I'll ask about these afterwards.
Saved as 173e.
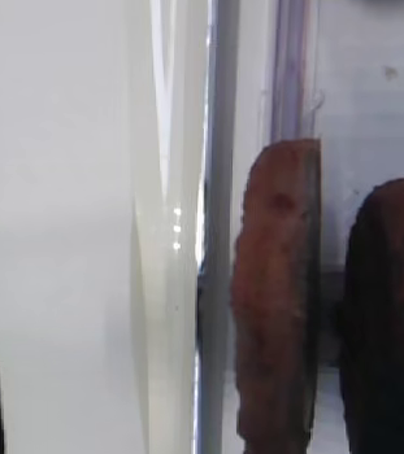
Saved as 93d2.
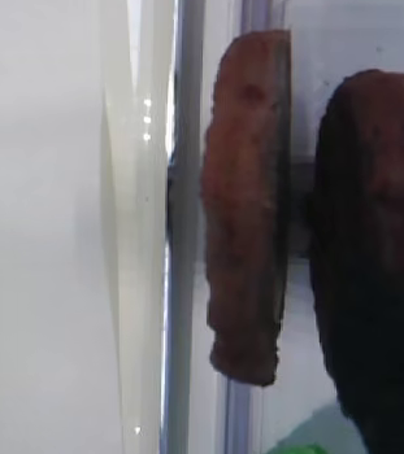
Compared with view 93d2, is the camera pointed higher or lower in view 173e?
higher
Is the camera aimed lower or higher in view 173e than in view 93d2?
higher
